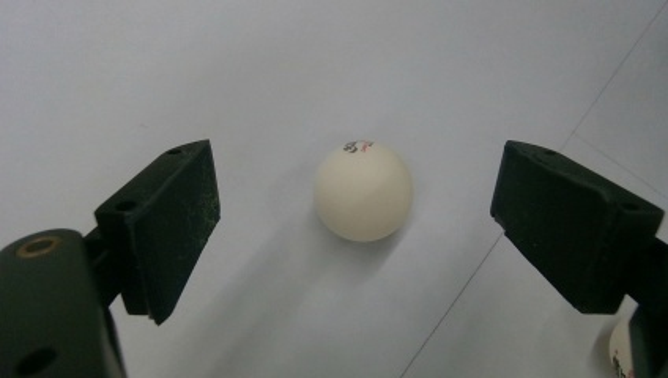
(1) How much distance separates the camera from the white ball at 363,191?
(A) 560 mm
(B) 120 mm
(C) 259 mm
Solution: B
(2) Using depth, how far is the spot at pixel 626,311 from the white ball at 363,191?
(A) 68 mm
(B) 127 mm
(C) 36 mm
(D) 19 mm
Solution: B
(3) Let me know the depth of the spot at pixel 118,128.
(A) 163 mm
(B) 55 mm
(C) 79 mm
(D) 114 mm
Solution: A
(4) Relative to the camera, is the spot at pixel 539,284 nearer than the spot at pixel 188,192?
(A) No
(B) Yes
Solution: A
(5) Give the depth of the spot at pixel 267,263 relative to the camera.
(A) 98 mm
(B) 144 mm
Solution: B
